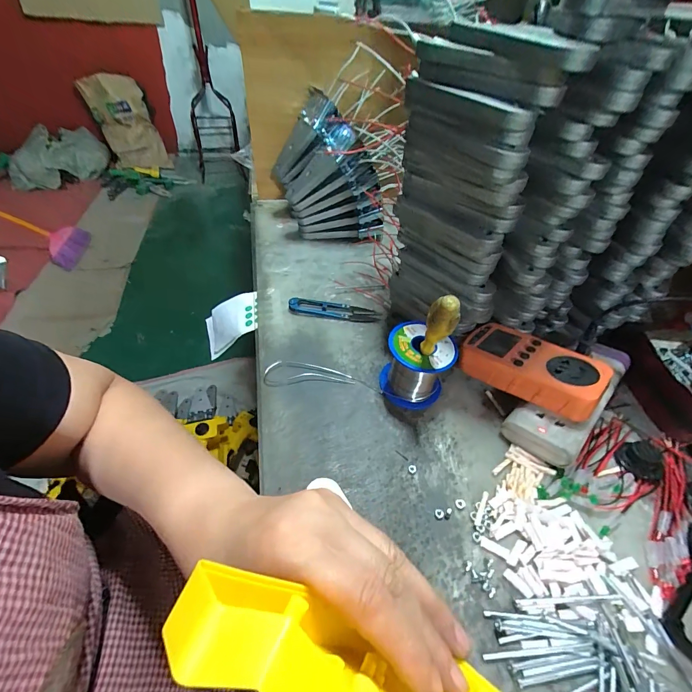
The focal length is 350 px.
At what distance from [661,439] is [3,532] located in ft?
1.68

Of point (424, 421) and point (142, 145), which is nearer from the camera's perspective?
point (424, 421)

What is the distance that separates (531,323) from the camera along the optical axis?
0.38 meters

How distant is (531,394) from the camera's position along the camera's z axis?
1.063ft

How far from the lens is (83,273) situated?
1.67m

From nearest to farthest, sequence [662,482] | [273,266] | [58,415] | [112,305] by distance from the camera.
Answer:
[58,415], [662,482], [273,266], [112,305]

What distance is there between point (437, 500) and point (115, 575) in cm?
28.9

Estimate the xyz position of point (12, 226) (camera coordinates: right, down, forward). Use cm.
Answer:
(-151.1, -54.2, 156.6)

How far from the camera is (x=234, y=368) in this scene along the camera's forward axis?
1.33m

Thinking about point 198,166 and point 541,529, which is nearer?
point 541,529

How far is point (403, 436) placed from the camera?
0.33 metres

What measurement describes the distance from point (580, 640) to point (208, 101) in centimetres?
261.9

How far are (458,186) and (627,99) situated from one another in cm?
11.9

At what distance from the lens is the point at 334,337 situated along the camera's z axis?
0.42 m

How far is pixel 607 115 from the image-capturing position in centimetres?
25.1

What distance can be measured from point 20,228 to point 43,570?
79.84 inches

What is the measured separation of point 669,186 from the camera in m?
0.32

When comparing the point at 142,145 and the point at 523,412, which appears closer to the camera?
the point at 523,412

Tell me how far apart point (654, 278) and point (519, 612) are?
0.39m

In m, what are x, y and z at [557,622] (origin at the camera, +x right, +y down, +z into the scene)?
(0.143, 0.187, 0.234)

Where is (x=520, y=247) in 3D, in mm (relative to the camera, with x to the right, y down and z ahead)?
(169, -95, 333)

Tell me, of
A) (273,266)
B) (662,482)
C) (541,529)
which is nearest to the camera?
(541,529)

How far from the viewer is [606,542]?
27.4 cm
